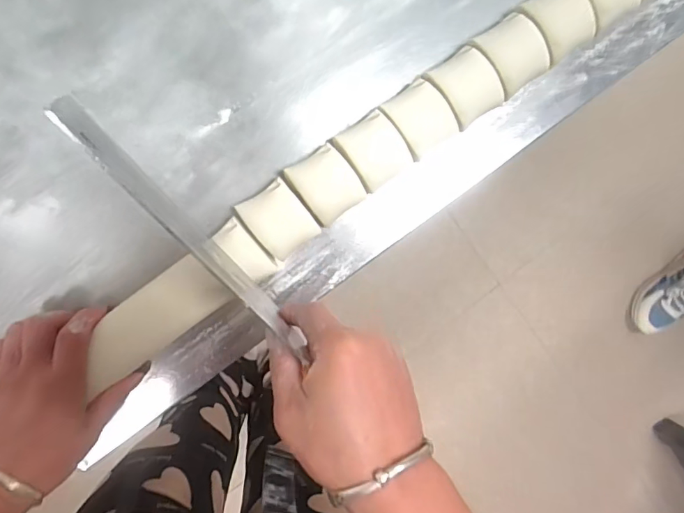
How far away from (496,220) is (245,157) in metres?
0.909

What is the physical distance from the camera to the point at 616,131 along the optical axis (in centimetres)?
121.5

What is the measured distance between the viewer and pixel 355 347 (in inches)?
10.02

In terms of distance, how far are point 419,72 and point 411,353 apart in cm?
91.6

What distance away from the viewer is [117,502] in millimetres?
478

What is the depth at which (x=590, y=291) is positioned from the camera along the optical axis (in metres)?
1.211

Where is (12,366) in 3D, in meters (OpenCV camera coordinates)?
(-0.235, 0.079, 0.342)

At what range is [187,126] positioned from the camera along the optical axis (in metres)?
0.381

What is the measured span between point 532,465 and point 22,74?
1.385 m

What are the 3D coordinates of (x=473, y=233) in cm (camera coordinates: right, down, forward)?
(32.3, -5.7, 117.3)

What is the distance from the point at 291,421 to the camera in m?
0.252

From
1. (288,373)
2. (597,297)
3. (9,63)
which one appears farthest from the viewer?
(597,297)

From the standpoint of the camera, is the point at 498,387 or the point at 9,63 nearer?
the point at 9,63

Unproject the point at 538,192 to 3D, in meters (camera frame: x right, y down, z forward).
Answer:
(0.479, -0.157, 1.167)

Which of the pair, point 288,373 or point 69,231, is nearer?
point 288,373

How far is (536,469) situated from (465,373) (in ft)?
1.148

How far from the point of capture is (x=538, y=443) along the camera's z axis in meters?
1.287

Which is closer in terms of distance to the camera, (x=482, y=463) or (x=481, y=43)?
(x=481, y=43)

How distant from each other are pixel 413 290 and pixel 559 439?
0.584 meters

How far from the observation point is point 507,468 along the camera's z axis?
127.7 centimetres

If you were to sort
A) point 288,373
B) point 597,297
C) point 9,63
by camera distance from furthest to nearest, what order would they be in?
point 597,297
point 9,63
point 288,373

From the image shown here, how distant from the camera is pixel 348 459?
9.49 inches

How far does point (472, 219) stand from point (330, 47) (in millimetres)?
846
